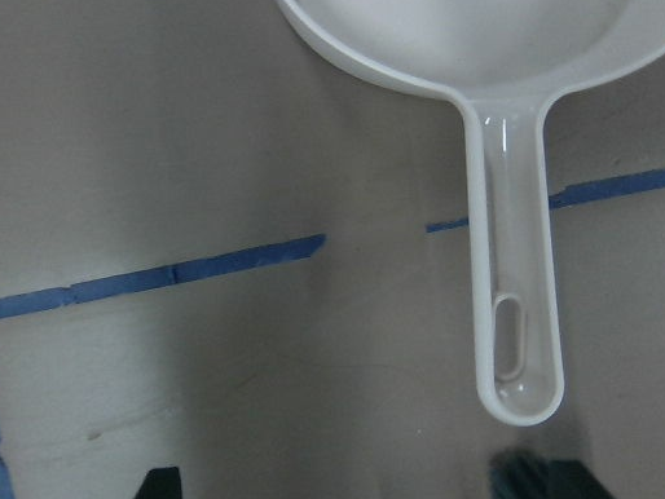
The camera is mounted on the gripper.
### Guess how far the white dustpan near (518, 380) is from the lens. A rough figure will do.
23 cm

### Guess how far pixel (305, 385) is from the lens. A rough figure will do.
31 cm

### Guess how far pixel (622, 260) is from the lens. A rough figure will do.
32 cm

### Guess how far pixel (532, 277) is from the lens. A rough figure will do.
24 cm

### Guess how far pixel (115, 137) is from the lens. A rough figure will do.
30 cm

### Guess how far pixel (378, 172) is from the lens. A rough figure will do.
31 cm

